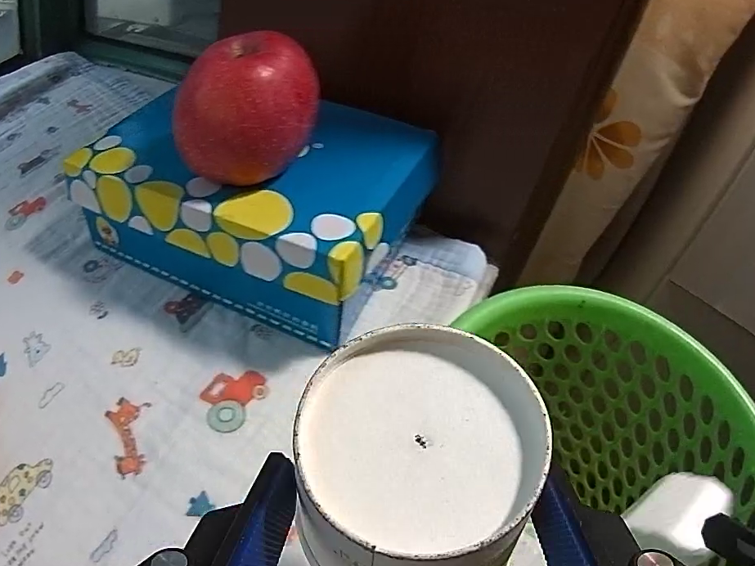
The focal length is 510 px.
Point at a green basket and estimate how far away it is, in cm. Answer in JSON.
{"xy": [644, 403], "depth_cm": 36.2}
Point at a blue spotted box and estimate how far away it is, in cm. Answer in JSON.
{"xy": [294, 252], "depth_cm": 25.0}
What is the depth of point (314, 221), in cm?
26.0
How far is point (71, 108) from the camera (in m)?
0.454
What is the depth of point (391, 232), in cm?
29.7
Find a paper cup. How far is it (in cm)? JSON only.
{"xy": [420, 437], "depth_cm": 10.8}
